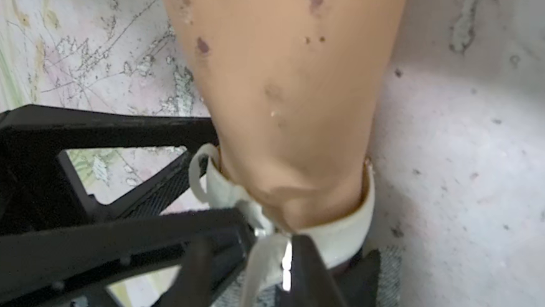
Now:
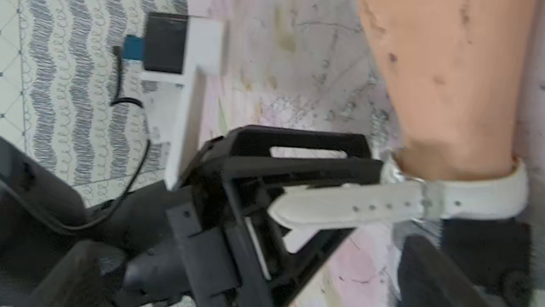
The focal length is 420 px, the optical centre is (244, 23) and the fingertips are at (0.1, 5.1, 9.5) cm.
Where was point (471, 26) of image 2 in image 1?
[325, 13]
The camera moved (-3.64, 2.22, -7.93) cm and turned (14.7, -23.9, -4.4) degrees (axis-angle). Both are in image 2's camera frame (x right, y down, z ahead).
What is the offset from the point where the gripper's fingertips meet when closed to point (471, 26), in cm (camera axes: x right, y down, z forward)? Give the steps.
Match in image 1: (325, 13)
Lens distortion: small
Corrected for the turn = (325, 13) rotated by (-14.7, 23.9, 4.4) degrees = (540, 149)
Parallax in y = 149 − 26 = 123 px
Pixels from centre = 149 − 23 = 126 px
Depth = (focal length × move down − pixels from centre × move ahead) / parallax = (420 × 2.22 − 126 × (-7.93)) / 123 = (932.4 − (-999.18)) / 123 = 1931.58 / 123 = 15.7 cm
Right of the camera = (x − centre x) × depth / focal length = (471 − 244) × 15.7 / 420 = 8.5 cm
Down from the camera = (y − centre y) × depth / focal length = (26 − 23) × 15.7 / 420 = 0.1 cm
Offset = (right, down, depth) − fingertips = (8.5, 0.1, 15.7) − (0.1, 5.1, 9.5) = (8.4, -5.0, 6.2) cm
Would the fingertips close on that exact spot? no
